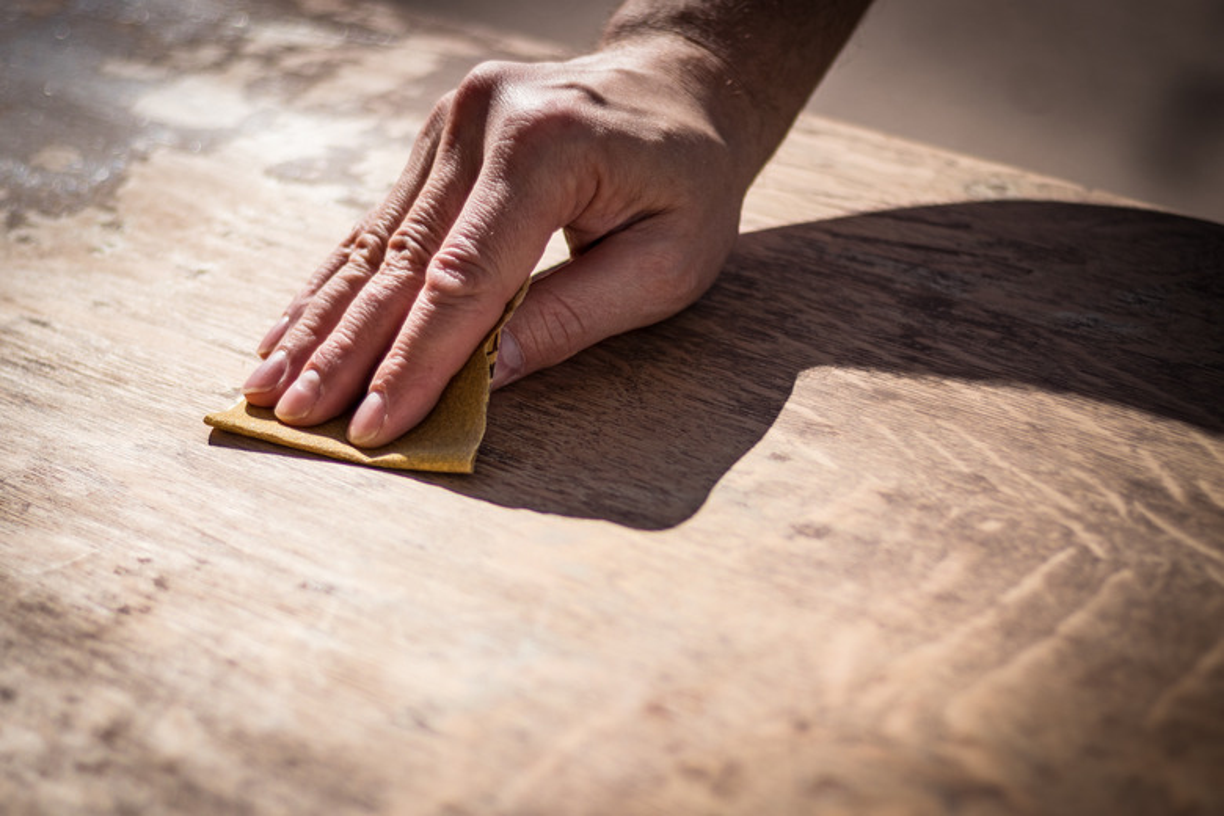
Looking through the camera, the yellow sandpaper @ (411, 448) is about 25 cm away.
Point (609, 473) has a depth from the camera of 24 cm.
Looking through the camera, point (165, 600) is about 21 cm away.
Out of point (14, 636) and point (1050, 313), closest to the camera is point (14, 636).
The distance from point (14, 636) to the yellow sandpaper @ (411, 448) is 10 cm.
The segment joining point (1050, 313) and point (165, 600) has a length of 28 cm.
